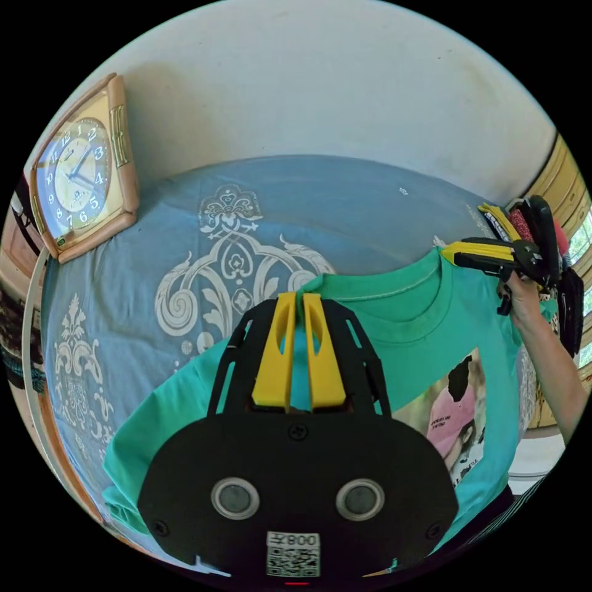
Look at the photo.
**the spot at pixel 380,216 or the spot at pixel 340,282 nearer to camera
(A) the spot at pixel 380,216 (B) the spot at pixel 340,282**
B

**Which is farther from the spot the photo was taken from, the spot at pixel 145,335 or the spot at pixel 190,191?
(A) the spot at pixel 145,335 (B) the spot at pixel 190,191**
B

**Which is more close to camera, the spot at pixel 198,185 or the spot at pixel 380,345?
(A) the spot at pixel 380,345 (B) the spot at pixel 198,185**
A

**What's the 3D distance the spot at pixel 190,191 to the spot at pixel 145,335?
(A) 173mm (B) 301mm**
B

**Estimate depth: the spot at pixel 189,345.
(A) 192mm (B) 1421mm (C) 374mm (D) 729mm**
A

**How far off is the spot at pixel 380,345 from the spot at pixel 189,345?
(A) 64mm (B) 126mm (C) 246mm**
C

